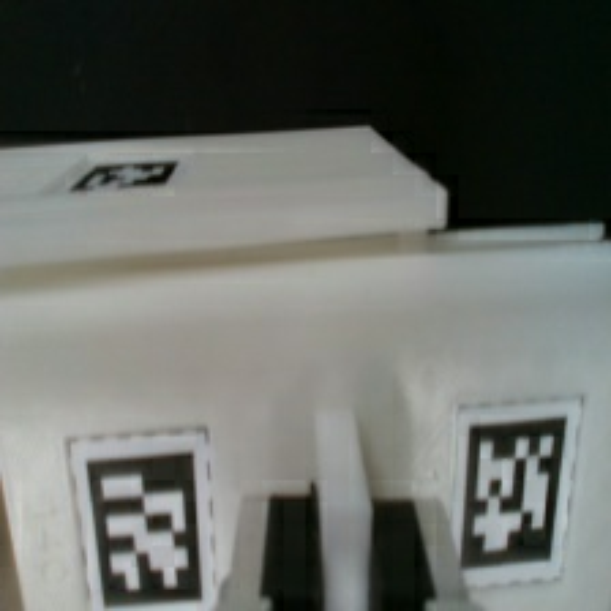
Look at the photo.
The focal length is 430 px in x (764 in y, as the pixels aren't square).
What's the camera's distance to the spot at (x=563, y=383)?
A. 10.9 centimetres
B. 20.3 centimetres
A
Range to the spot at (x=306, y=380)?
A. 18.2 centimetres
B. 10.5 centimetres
B
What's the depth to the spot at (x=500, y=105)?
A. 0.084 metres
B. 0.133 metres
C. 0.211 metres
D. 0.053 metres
B
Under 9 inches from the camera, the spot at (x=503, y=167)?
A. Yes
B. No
A
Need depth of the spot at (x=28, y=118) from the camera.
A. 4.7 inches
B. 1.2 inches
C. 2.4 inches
A
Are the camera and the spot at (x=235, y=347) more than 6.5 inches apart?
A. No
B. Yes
A
